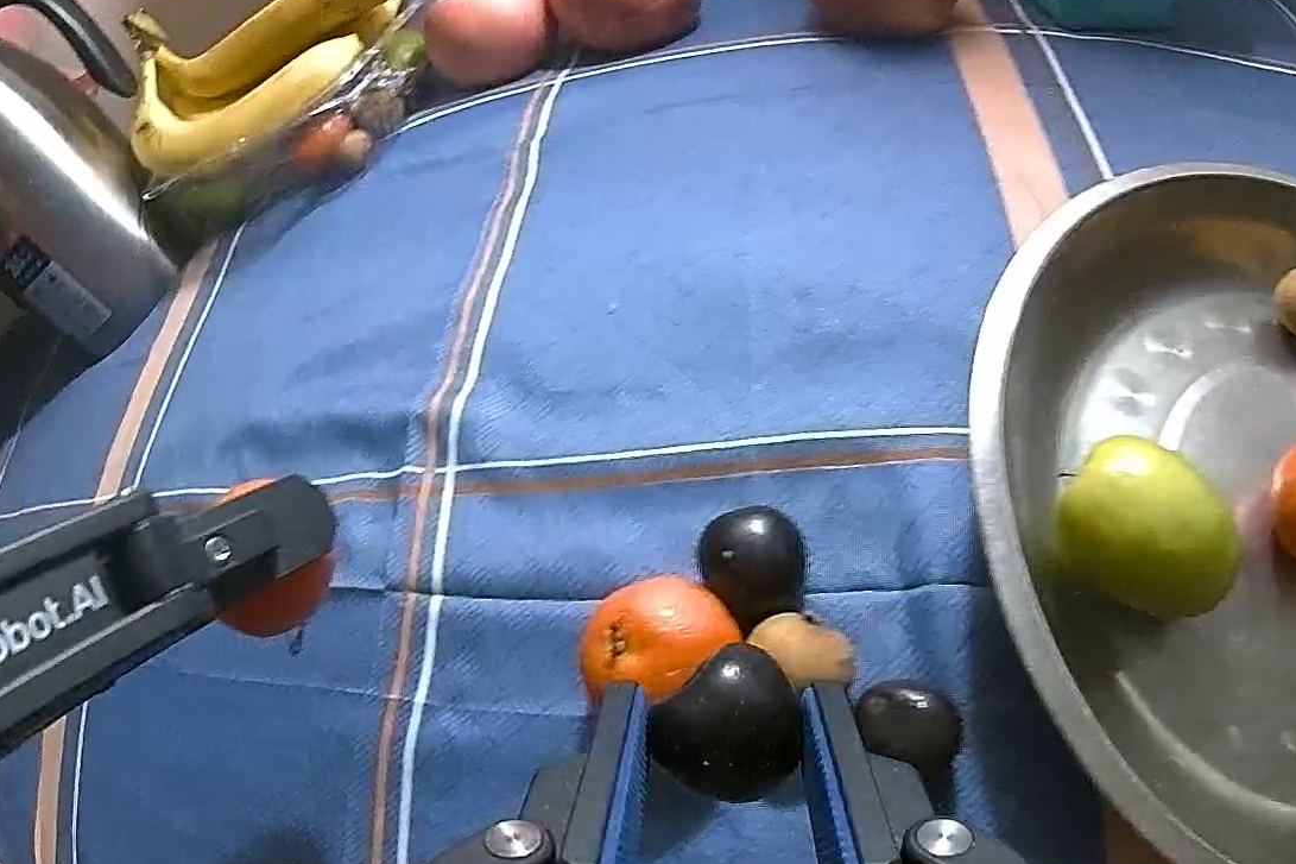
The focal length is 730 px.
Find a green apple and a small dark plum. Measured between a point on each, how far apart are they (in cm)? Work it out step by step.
Green apple: pixel (1145, 527), depth: about 14.5 cm
Small dark plum: pixel (750, 553), depth: about 17.8 cm
Offset in the image plane: about 8.9 cm
Depth offset = 17.8 - 14.5 = 3.3 cm
Total distance = sqrt(offset in the image plane^2 + depth offset^2) = sqrt(8.9^2 + 3.3^2) = 9.5 cm
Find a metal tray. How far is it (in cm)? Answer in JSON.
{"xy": [1270, 740], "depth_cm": 14.6}
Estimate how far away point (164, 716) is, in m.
0.219
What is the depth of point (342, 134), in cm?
31.1
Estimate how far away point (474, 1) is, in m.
0.293
